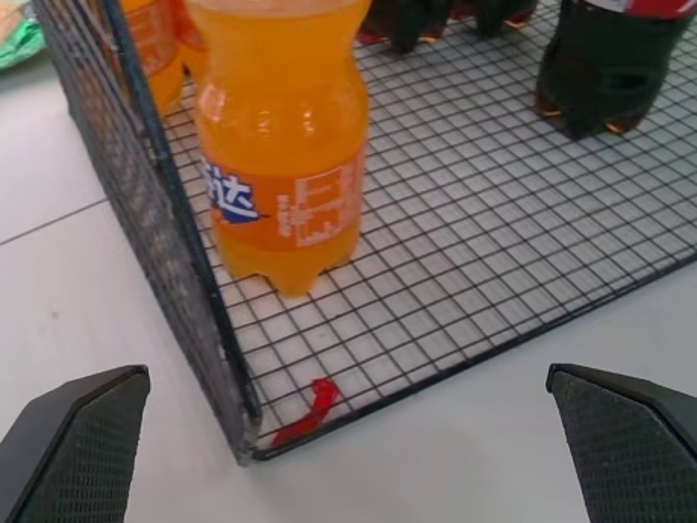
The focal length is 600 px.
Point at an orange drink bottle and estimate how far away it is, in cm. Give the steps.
Pixel: (279, 128)
Edges: (197, 128), (365, 128)
Size in the image = 365 - 197 = 168 px
Real size ~ 5.6 cm
Depth = focal length * real size / size in the image = 600 * 5.6 / 168 = 20.0 cm
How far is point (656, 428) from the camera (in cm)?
7.5
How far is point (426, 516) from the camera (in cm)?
19.1
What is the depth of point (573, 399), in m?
0.097
